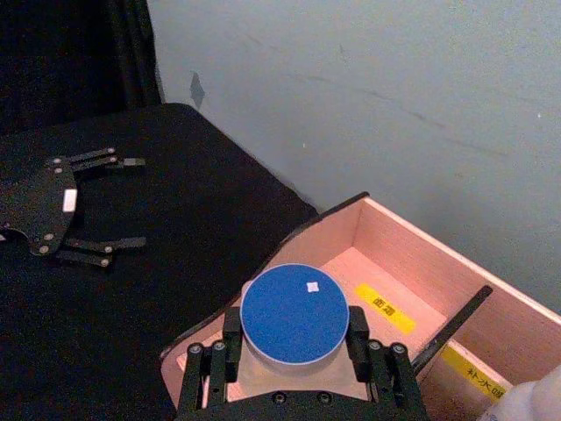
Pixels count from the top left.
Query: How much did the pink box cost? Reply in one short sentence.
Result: The photo doesn't show what the box cost.
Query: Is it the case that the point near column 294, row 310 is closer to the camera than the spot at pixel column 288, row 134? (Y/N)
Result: Y
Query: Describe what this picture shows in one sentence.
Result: A black gripper holds a round container with a blue lid over a pink divided box with yellow labels, beside a black surface where another gripper is visible, with a pale grey wall behind.
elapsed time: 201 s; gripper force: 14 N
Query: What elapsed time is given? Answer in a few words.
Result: 201 s
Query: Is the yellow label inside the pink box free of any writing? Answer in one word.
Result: No
